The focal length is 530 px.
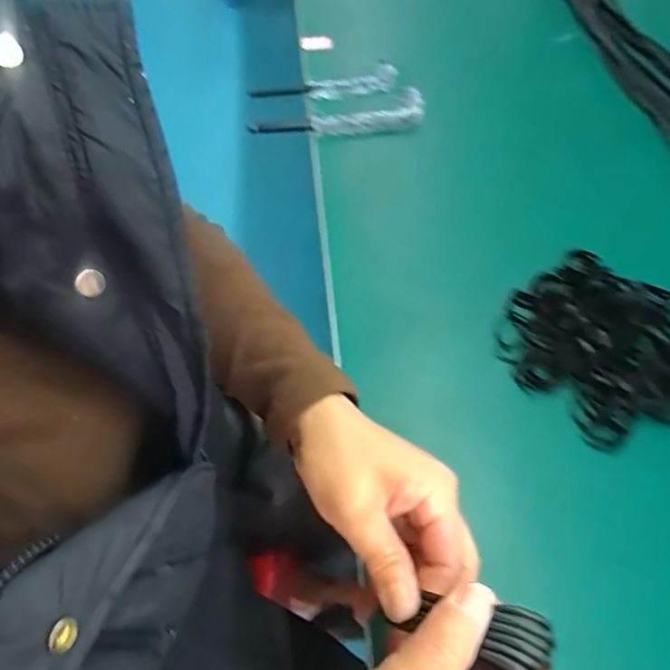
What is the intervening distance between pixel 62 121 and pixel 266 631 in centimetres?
45.7

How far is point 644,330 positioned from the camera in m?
0.396

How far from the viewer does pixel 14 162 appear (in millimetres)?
176

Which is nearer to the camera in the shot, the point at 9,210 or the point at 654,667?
the point at 9,210

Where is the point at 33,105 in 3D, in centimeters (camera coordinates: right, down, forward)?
(-10.1, -7.7, 17.8)

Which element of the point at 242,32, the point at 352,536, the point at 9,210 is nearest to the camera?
the point at 9,210

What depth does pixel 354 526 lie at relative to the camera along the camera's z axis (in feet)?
0.841

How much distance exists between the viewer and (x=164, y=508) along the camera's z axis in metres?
0.226

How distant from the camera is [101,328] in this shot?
0.210 m

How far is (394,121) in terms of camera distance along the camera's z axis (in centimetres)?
53.1

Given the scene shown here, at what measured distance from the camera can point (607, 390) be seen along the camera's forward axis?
37.2cm

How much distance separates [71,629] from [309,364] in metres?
0.164

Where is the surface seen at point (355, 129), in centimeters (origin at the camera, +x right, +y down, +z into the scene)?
(2.1, -20.8, 53.7)

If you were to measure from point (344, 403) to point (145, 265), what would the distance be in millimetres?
135

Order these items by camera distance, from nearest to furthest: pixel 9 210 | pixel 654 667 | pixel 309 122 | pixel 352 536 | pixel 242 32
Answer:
pixel 9 210
pixel 352 536
pixel 654 667
pixel 309 122
pixel 242 32

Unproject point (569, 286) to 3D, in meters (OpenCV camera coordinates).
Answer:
(0.188, -0.039, 0.425)

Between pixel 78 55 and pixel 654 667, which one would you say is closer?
pixel 78 55

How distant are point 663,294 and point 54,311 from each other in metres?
0.429

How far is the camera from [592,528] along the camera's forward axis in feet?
1.210

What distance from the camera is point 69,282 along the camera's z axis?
201 mm

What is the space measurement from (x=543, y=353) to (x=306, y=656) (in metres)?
0.341

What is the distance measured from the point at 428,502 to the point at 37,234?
0.205m

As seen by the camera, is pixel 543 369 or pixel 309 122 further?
pixel 309 122
